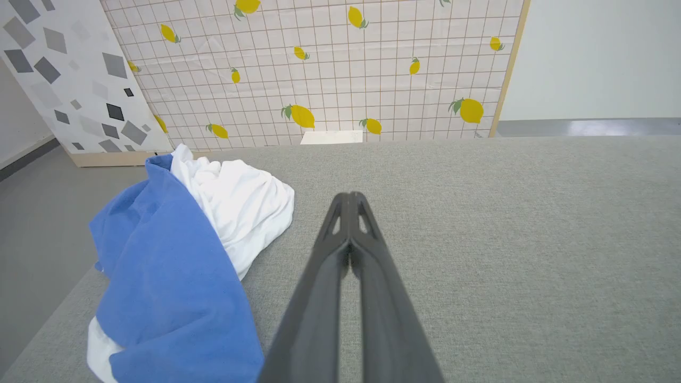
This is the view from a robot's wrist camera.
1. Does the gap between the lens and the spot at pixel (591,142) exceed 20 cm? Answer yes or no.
yes
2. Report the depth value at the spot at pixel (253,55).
approx. 81.6 cm
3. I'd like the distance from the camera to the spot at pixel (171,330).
approx. 18.0 cm
